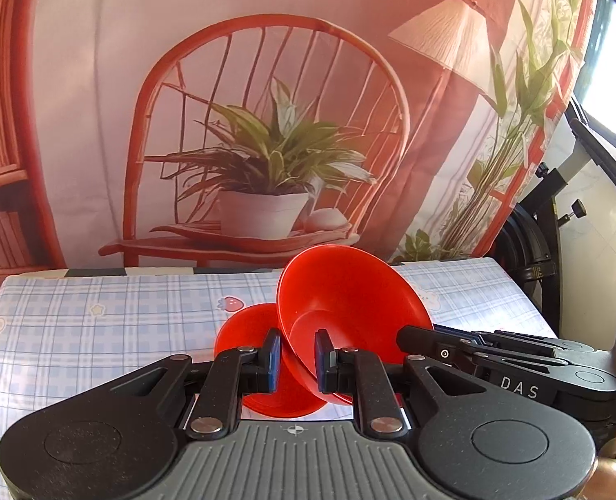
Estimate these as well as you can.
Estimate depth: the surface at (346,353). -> Roughly 10.7 cm.
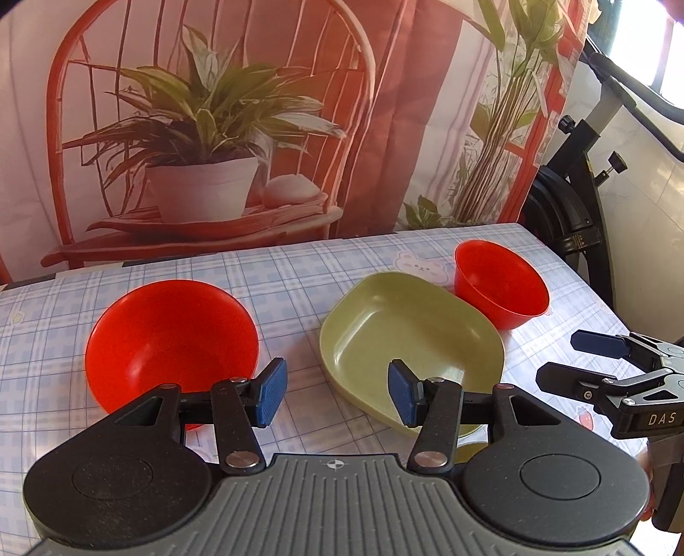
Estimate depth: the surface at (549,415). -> Roughly 6.8 cm.
